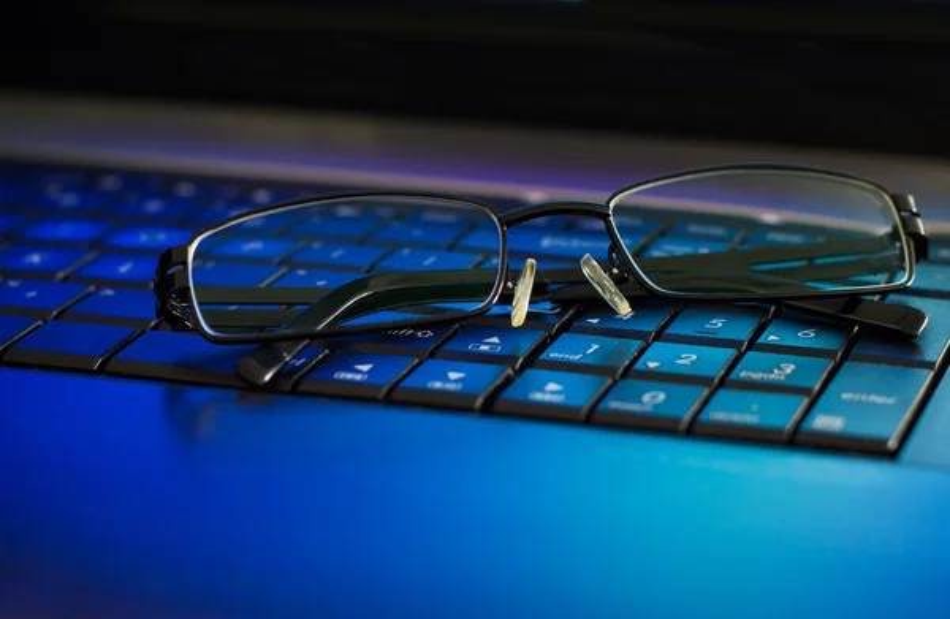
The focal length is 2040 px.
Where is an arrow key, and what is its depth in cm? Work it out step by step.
Position in the image: (452, 383)
Endpoints: (393, 393), (510, 374)
Apparent span = sqrt((510 - 393)^2 + (393 - 374)^2) = 119 px
Real span: about 1.8 cm
Distance from the camera = focal length * real span / apparent span = 2040 * 1.8 / 119 = 30.9 cm
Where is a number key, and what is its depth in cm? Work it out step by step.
Position in the image: (649, 404)
Endpoints: (594, 410), (702, 398)
Apparent span = sqrt((702 - 594)^2 + (410 - 398)^2) = 109 px
Real span: about 1.6 cm
Distance from the camera = focal length * real span / apparent span = 2040 * 1.6 / 109 = 29.9 cm
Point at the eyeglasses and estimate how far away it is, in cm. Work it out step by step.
Position in the image: (478, 273)
Endpoints: (155, 285), (922, 235)
Apparent span = sqrt((922 - 155)^2 + (285 - 235)^2) = 769 px
Real span: about 13.6 cm
Distance from the camera = focal length * real span / apparent span = 2040 * 13.6 / 769 = 36.1 cm
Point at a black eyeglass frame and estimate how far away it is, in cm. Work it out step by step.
Position in the image: (186, 309)
Endpoints: (160, 284), (920, 220)
Apparent span = sqrt((920 - 160)^2 + (284 - 220)^2) = 763 px
Real span: about 12.4 cm
Distance from the camera = focal length * real span / apparent span = 2040 * 12.4 / 763 = 33.2 cm
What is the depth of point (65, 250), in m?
0.38
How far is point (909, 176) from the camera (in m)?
0.41
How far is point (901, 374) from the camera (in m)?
0.31
